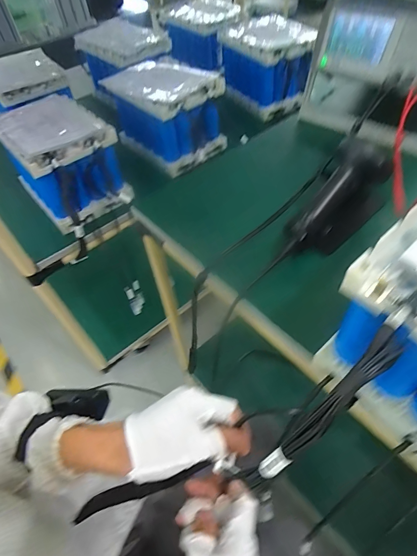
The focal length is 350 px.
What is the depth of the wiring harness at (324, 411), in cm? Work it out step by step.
Edges: (397, 335), (250, 486)
Physical size ≈ 13.7 cm
Size in pixels = √((397 - 250)² + (486 - 335)²) = 211 px
Depth = focal length · physical size / size in pixels = 350 · 13.7 / 211 = 22.7 cm
